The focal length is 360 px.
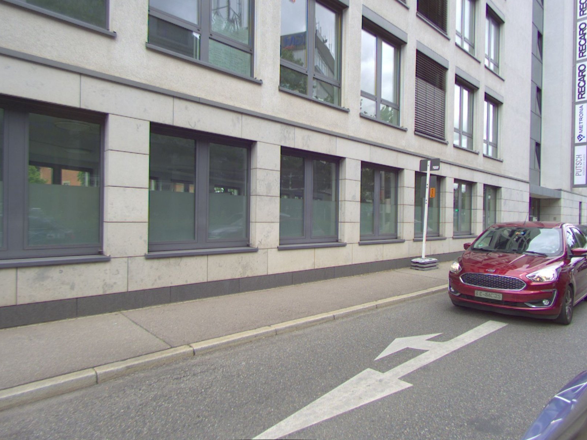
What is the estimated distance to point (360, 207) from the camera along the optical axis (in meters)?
9.14

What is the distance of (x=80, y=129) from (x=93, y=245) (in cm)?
279

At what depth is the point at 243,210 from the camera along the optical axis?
7.01m

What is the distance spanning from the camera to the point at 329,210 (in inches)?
345

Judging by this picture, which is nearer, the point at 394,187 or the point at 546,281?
the point at 546,281

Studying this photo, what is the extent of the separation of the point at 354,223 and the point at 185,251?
180 inches

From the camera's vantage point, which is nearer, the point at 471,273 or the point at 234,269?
the point at 471,273

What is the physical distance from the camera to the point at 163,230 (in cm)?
584

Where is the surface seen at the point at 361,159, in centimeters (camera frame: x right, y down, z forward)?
(168, -144, 915)

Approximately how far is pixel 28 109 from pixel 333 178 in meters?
6.32

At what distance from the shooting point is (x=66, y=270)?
4.72 meters

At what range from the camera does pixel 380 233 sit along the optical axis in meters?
10.2

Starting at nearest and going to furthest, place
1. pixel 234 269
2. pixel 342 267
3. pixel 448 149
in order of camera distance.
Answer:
pixel 234 269, pixel 342 267, pixel 448 149

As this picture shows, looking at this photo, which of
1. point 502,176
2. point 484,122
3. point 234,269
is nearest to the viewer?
point 234,269

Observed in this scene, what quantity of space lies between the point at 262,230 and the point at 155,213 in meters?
2.07

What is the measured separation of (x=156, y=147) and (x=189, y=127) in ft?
10.8

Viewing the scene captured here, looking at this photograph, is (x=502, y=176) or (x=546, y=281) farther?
(x=502, y=176)

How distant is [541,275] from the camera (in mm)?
5546

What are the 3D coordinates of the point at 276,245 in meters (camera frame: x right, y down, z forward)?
(-0.35, 0.49, 7.26)

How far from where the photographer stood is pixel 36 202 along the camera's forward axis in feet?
15.4

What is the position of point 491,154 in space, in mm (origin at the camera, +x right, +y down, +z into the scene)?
(7976, -2538, 15137)

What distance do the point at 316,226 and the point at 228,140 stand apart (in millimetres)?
2898

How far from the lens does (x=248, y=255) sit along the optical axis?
681cm
